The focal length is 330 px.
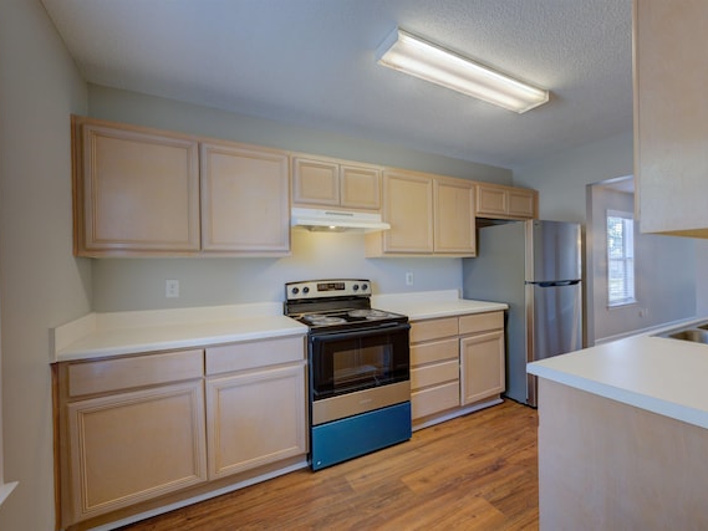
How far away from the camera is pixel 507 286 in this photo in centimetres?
296

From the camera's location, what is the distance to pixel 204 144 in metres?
2.06

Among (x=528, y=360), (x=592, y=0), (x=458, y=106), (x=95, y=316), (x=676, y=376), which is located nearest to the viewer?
(x=676, y=376)

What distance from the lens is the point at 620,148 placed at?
2.91 m

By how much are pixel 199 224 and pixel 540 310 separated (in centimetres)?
274

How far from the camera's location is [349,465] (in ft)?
6.86

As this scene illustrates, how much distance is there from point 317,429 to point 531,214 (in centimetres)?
312

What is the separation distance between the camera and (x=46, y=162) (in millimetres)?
1463

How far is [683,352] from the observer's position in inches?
46.0

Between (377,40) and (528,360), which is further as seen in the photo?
(528,360)

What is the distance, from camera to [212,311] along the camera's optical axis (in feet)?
7.56

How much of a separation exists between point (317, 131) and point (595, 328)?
3713 mm

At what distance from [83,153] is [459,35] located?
2040mm

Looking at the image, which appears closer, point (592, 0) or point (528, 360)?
point (592, 0)

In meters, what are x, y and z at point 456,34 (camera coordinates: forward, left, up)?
(1.61, -0.51, 1.15)

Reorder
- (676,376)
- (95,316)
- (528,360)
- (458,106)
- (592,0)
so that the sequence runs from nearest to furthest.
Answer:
(676,376) < (592,0) < (95,316) < (458,106) < (528,360)

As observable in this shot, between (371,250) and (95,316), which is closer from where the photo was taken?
(95,316)

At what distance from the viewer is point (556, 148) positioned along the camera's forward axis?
3241 millimetres

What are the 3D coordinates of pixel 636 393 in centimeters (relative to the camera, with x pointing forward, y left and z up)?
(85, -76, -34)

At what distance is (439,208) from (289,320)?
165cm

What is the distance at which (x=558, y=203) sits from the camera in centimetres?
344

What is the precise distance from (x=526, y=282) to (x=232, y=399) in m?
2.44

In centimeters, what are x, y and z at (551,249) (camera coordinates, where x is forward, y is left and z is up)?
(283, -175, 14)
